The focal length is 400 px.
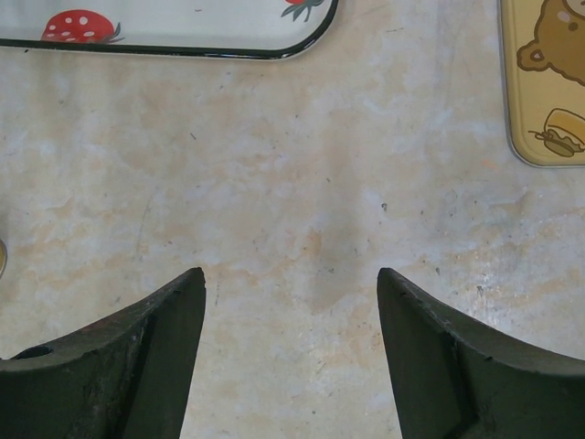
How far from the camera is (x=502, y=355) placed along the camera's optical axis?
2.79 inches

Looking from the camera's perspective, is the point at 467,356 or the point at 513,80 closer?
the point at 467,356

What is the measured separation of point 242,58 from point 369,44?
0.094m

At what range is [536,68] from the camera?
0.249m

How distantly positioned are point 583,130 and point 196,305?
0.835 ft

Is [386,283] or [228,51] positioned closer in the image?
[386,283]

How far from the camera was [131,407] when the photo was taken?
81 millimetres

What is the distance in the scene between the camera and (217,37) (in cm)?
31.0

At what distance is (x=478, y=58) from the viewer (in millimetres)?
269

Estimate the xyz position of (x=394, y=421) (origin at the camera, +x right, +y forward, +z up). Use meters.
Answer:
(0.070, 0.266, -0.138)

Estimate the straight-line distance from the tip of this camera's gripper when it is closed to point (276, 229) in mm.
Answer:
146

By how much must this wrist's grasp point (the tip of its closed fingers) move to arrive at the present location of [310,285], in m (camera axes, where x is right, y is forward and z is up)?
(0.013, 0.136, -0.026)

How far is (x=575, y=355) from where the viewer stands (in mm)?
245

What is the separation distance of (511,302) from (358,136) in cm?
15.2

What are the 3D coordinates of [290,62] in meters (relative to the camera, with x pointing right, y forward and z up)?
(-0.002, 0.300, 0.119)

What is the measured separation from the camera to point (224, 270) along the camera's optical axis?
11.82 inches

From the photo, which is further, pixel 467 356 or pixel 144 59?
pixel 144 59

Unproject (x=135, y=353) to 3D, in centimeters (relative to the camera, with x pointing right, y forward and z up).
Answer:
(-3.3, 8.3, -2.8)

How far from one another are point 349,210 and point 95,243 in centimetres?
20.9

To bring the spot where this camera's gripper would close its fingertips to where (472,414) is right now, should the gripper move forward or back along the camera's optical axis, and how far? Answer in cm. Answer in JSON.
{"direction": "back", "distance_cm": 8.0}

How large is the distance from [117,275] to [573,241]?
1.088ft

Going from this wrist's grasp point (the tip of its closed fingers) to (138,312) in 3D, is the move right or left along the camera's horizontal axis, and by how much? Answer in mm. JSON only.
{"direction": "left", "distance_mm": 38}

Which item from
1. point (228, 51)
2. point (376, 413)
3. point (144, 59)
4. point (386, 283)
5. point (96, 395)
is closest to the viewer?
point (96, 395)

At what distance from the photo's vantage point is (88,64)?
0.339 metres

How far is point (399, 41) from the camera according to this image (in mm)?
282

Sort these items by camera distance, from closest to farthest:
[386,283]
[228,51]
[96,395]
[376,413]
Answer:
[96,395] < [386,283] < [376,413] < [228,51]

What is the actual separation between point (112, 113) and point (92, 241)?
107 millimetres
